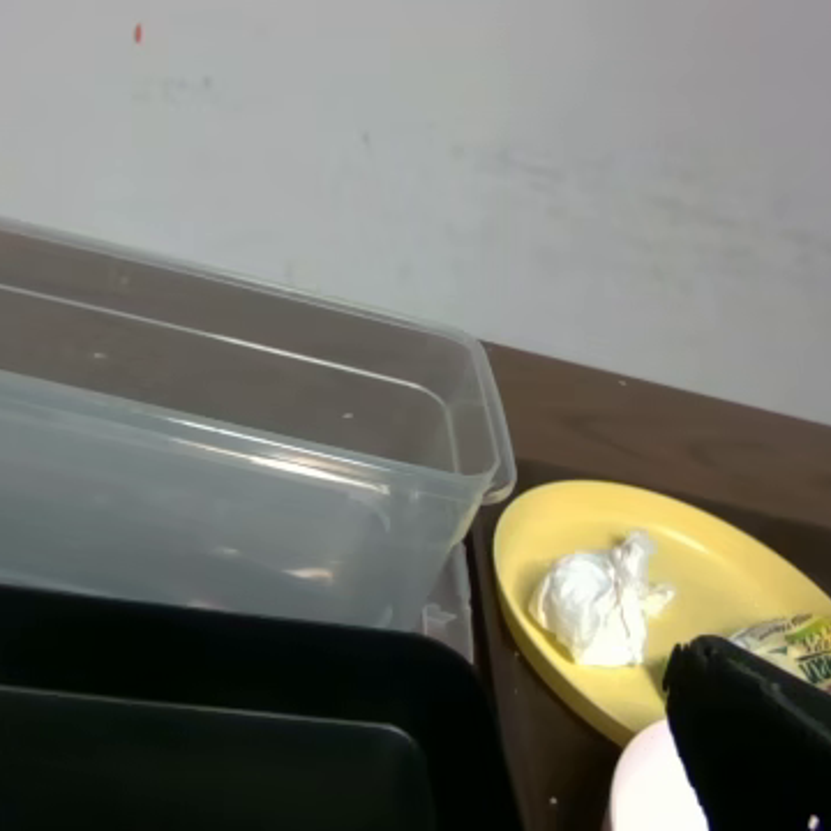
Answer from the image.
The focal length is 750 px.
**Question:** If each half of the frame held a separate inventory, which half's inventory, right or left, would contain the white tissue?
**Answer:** right

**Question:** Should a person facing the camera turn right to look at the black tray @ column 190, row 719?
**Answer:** yes

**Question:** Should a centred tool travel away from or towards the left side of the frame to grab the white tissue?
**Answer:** away from

